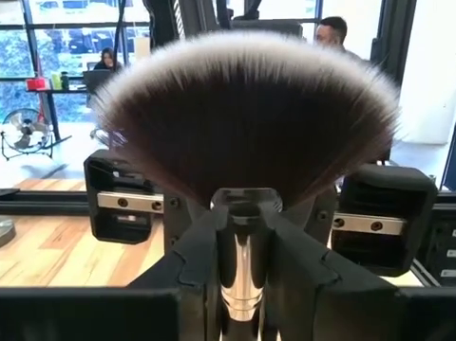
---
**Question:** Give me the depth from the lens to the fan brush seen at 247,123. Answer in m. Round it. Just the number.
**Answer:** 0.09

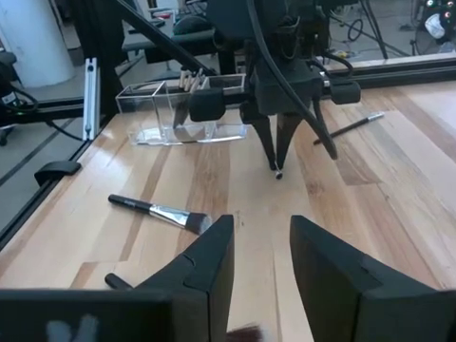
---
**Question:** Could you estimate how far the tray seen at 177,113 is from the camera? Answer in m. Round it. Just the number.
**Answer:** 0.44

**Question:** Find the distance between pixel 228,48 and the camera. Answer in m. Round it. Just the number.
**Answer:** 0.25

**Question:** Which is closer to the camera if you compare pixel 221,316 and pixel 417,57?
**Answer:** pixel 221,316

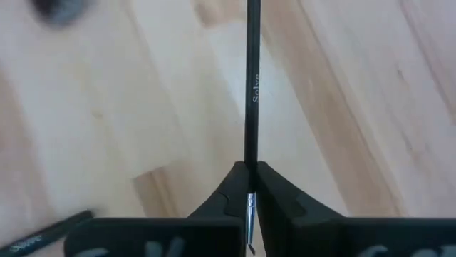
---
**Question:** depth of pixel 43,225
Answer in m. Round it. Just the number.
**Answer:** 0.15

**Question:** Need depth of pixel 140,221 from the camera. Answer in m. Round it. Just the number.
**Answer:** 0.04

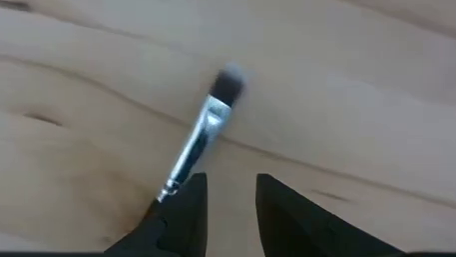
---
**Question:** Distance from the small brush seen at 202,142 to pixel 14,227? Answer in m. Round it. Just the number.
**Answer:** 0.07

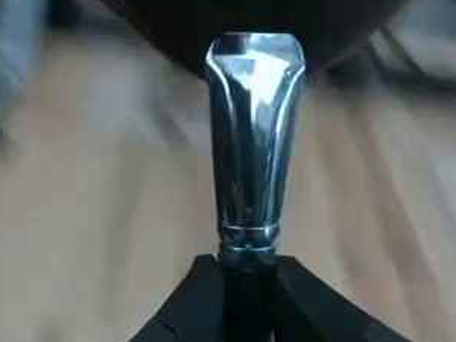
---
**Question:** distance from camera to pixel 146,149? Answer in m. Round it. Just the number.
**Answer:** 0.46

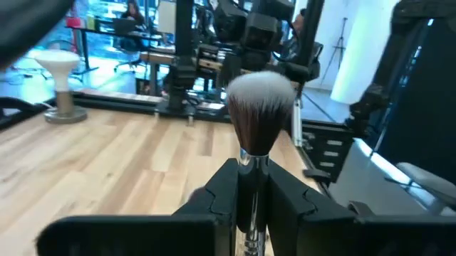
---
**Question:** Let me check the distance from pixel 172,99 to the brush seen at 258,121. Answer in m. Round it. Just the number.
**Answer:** 0.68

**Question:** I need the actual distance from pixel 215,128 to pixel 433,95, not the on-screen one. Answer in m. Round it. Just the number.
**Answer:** 2.27

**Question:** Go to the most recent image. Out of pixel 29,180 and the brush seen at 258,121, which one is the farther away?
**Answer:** pixel 29,180

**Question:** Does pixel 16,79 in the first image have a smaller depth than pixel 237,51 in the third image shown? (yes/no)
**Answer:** no

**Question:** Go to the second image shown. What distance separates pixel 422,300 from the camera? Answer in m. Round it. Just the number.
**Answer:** 0.04

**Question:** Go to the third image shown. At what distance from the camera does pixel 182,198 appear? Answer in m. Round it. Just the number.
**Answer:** 0.16

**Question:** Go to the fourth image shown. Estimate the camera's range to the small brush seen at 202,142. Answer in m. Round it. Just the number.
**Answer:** 0.12

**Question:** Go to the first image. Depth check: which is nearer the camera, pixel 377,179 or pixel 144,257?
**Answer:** pixel 377,179

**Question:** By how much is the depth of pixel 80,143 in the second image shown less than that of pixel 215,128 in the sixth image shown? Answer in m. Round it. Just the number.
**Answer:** 0.20

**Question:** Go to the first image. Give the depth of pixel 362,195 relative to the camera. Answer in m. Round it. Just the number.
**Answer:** 0.16

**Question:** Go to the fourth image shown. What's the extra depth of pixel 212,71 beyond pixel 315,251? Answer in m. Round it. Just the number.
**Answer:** 0.05

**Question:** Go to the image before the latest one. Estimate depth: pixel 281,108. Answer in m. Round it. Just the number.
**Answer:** 0.09

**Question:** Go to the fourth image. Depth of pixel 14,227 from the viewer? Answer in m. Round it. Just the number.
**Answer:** 0.11

